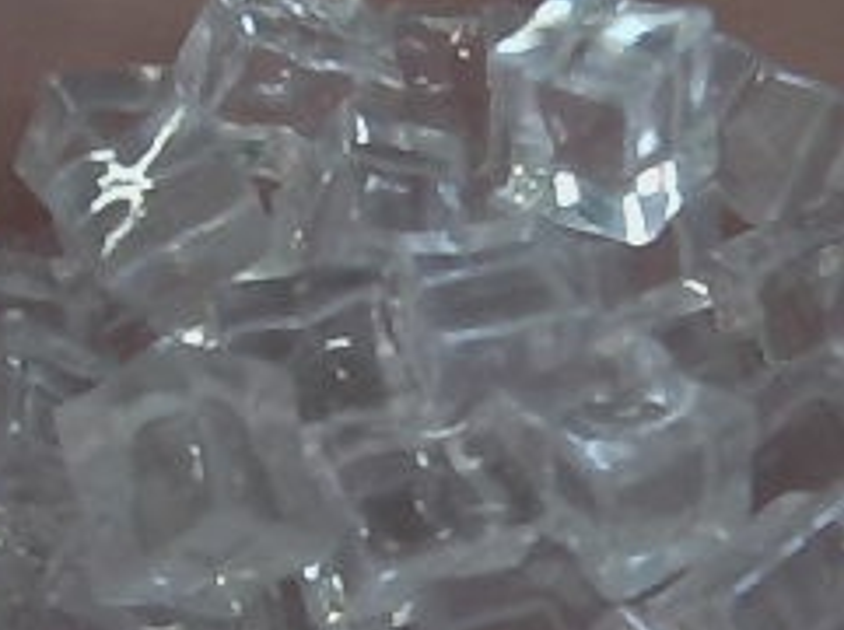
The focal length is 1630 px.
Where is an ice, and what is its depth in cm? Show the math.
Position in the image: (604, 75)
Endpoints: (495, 112), (709, 112)
Size in the image = 709 − 495 = 214 px
Actual size ≈ 2.7 cm
Distance from the camera = focal length × actual size ÷ size in the image = 1630 × 2.7 ÷ 214 = 20.6 cm
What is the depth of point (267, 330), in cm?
20.2
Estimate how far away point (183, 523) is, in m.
0.18
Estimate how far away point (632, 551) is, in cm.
18.8
